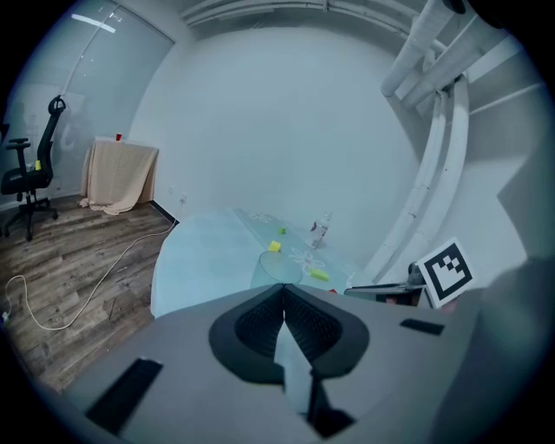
* **distance camera to point (204,260):** 25.9 centimeters
* **point (199,155) → the cup located at (280,269) length:** 130.3 centimeters
* **distance from point (204,260) to point (238,302):** 23.5 centimeters
* **camera proximity point (316,137) vs the cup located at (280,269):** the cup located at (280,269)
* **lens-to-point (220,330) distance:** 4.5 centimeters
* **point (284,300) range from camera:** 9.7 centimeters
* **estimated depth of point (205,251):** 28.5 centimeters
* **point (238,302) vs point (199,155) nearer:** point (238,302)
